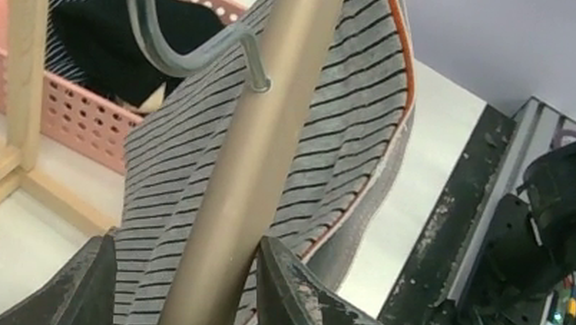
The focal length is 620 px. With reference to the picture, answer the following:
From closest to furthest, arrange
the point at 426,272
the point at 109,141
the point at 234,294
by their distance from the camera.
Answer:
the point at 234,294 < the point at 109,141 < the point at 426,272

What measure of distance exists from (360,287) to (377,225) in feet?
0.25

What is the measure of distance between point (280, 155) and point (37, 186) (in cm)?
40.2

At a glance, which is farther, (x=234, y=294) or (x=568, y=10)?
(x=568, y=10)

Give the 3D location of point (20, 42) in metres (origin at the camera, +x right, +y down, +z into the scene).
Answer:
(-0.175, -0.079, 0.386)

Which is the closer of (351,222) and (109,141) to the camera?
(351,222)

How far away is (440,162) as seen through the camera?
0.71 metres

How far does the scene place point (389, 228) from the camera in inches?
24.43

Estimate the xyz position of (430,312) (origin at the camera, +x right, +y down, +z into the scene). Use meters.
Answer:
(0.124, 0.134, 0.574)

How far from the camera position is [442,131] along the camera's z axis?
75.0cm

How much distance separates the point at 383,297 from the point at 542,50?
0.43 metres

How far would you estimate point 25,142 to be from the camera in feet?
1.49

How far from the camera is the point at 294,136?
0.14m

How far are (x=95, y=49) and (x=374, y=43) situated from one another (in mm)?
418

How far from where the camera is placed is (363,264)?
579 millimetres

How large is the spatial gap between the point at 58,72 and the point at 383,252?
344 mm

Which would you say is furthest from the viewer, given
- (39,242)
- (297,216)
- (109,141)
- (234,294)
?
(109,141)

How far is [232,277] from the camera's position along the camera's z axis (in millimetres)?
127

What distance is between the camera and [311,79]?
0.466ft

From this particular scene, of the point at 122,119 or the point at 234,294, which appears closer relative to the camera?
the point at 234,294

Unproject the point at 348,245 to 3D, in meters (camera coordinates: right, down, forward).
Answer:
(0.016, 0.024, 0.180)

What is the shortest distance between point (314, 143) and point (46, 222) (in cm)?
37.1

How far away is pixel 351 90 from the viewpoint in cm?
17.3
